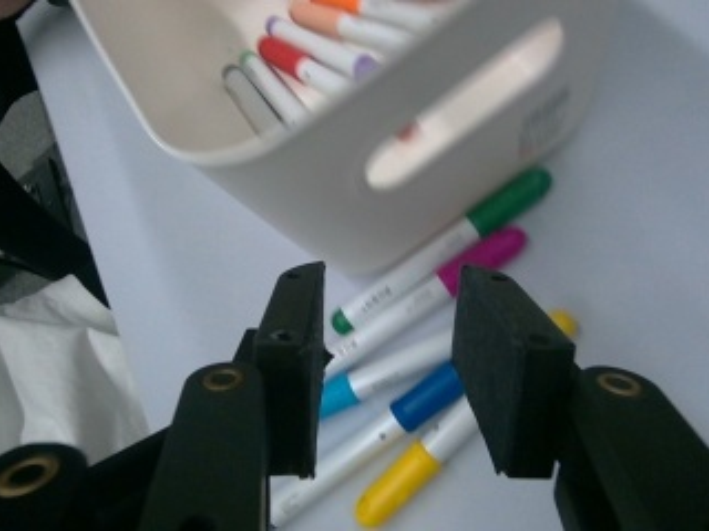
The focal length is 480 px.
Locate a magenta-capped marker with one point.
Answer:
(455,266)

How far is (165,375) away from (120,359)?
4.39 inches

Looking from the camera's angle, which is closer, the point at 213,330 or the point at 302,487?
the point at 302,487

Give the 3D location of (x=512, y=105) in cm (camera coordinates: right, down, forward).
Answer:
(6.1, -6.2, 18.8)

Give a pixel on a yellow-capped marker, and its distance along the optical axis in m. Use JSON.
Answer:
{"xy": [404, 485], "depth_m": 0.223}

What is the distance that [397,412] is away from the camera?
9.11 inches

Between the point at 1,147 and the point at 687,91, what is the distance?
187.1 centimetres

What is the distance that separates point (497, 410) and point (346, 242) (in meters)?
0.143

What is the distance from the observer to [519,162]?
9.30 inches

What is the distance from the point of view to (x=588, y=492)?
66 millimetres

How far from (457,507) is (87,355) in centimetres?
30.7

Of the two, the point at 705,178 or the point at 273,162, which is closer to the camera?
the point at 273,162

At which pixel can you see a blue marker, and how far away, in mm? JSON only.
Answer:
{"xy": [422, 401], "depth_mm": 231}

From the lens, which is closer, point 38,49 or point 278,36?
point 278,36

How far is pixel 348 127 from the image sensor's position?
142 millimetres

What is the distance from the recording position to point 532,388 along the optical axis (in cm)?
7.1

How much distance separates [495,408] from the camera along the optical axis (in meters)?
0.080

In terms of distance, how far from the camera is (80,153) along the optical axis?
375 millimetres

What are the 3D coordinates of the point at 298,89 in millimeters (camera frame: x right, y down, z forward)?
(-37, -116, 315)

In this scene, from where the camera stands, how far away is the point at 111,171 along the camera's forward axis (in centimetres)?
35.8

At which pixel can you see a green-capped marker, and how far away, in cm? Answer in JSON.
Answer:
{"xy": [473, 226], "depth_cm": 24.8}
